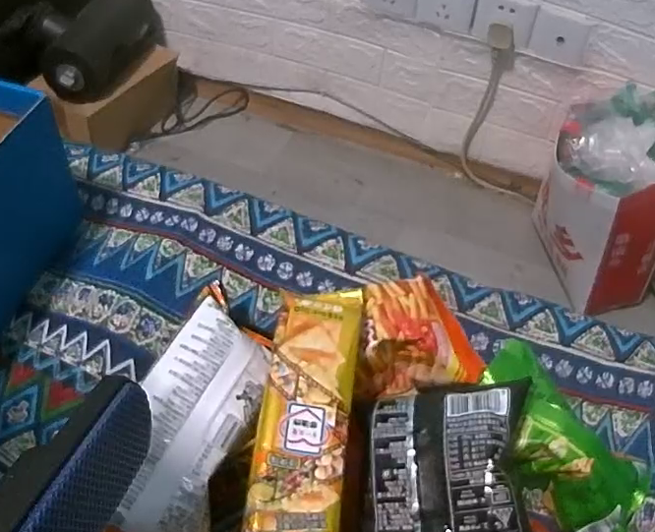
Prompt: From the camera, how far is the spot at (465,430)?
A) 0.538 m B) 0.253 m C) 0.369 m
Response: B) 0.253 m

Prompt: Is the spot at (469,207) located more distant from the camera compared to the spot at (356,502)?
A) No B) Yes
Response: B) Yes

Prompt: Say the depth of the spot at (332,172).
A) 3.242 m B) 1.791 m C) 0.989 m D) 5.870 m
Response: C) 0.989 m

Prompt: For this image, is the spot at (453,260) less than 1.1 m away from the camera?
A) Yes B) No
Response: A) Yes

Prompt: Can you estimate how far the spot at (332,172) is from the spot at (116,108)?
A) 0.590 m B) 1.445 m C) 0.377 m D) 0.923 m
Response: C) 0.377 m

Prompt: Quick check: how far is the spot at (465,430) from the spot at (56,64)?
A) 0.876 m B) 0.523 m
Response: A) 0.876 m

